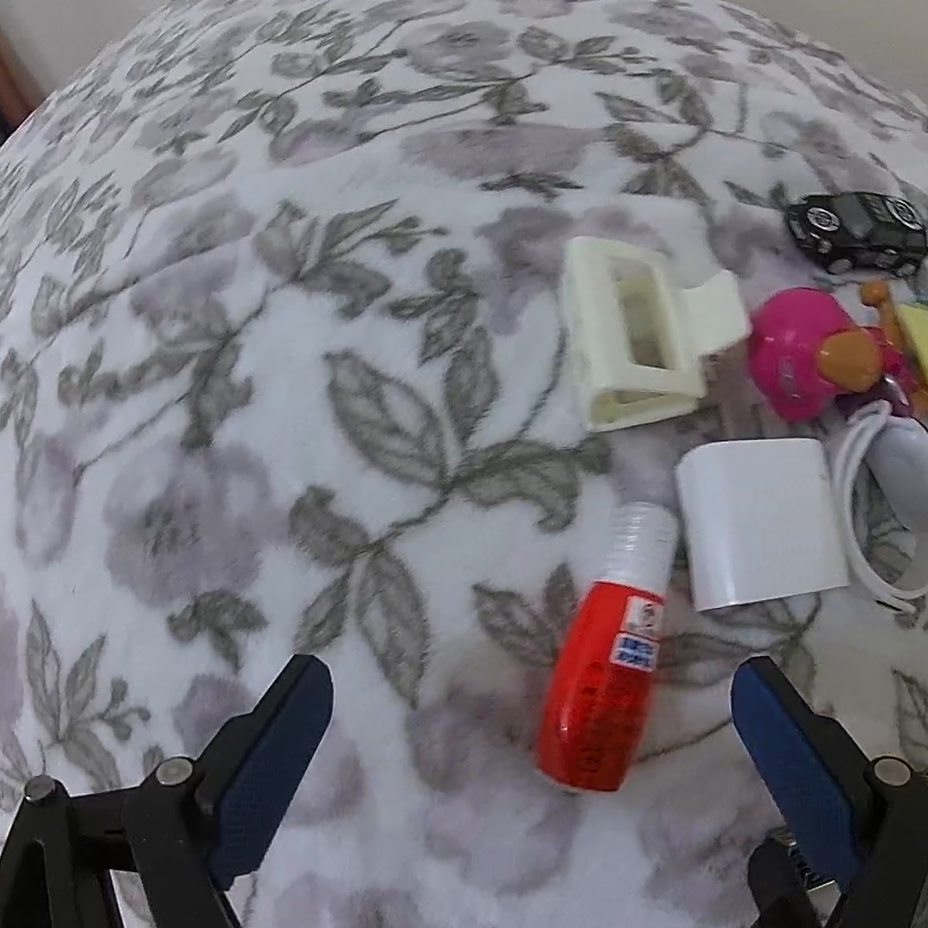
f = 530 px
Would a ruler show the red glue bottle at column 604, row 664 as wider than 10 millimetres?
Yes
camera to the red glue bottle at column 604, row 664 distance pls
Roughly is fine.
Roughly 12 centimetres
